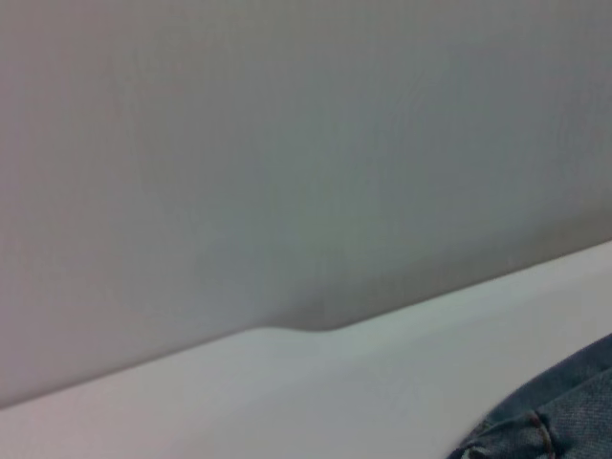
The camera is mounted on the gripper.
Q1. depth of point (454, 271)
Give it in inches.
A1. In this image, the depth of point (454, 271) is roughly 17 inches.

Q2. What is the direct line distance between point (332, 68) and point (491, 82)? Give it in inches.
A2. The vector from point (332, 68) to point (491, 82) has a length of 4 inches.

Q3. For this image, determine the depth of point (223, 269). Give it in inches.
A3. Point (223, 269) has a depth from the camera of 14 inches.

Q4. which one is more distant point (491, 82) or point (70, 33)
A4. In this photo, of point (491, 82) and point (70, 33), the more distant one is point (491, 82).

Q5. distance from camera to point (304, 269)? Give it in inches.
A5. Point (304, 269) has a depth from the camera of 15 inches.

